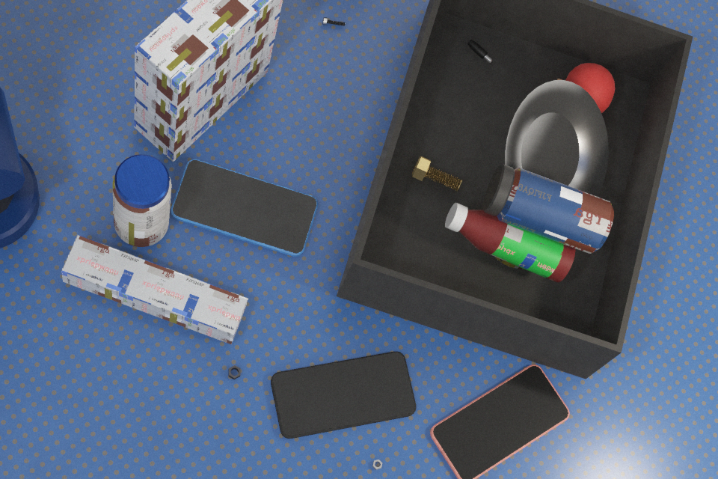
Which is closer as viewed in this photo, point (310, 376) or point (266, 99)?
point (310, 376)

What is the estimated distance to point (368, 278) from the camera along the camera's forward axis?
144.2 centimetres

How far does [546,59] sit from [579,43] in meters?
0.047

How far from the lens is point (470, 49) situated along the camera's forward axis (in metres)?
1.655

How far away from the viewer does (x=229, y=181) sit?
1.543 m

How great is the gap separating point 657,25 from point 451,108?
0.849ft

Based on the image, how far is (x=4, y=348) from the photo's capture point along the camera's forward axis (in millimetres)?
1448

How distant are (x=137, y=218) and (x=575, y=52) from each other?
594 mm

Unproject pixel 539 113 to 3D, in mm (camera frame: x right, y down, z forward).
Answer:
(205, -143, 1534)

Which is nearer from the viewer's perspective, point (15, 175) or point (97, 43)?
point (15, 175)

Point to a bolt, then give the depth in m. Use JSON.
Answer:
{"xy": [437, 175], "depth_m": 1.573}

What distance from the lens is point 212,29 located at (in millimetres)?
1386

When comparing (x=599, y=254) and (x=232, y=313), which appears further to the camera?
(x=599, y=254)

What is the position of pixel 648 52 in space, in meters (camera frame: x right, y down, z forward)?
(0.346, -0.224, 1.617)

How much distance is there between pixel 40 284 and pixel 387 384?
39.5 cm

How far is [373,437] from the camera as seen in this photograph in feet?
4.853

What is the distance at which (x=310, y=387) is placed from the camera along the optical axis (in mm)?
1478

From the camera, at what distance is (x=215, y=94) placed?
1490mm
